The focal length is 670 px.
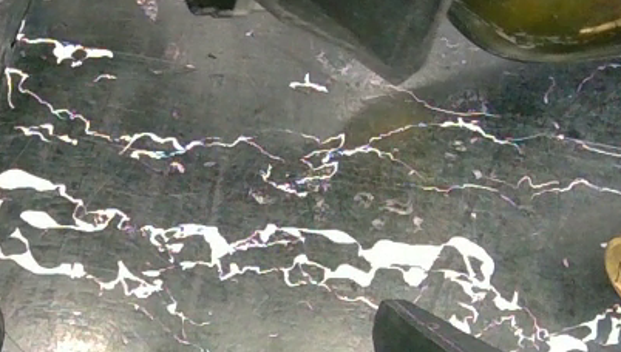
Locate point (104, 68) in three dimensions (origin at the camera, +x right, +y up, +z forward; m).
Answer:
(-0.091, 0.048, 0.288)

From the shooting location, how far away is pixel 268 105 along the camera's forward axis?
29.1 cm

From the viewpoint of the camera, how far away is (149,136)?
0.913ft

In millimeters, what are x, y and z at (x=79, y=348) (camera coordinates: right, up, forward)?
(-88, -65, 241)

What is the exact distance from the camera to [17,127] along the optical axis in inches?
10.72

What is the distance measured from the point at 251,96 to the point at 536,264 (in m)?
0.134

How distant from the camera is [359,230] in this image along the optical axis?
0.901 feet

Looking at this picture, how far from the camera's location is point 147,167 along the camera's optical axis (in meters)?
0.273

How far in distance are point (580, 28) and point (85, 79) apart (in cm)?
18.9

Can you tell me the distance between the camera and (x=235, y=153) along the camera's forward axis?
280mm

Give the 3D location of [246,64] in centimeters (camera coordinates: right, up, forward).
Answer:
(-2.9, 4.9, 29.7)

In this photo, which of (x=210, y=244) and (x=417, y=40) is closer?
(x=417, y=40)

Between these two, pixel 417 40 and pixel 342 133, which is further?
pixel 342 133

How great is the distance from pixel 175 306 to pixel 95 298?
32 millimetres

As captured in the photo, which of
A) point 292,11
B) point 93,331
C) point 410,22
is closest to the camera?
point 292,11

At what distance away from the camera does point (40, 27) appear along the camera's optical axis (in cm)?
29.2

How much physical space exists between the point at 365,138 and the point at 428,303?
0.239ft

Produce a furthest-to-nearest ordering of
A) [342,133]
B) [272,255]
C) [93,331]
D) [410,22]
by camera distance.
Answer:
[342,133] > [272,255] > [93,331] > [410,22]

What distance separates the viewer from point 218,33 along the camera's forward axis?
30.2 centimetres

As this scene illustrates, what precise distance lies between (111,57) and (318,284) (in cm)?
13.4

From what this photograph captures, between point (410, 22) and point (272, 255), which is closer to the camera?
point (410, 22)

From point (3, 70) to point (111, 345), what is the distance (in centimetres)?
13.5

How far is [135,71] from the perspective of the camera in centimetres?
28.9
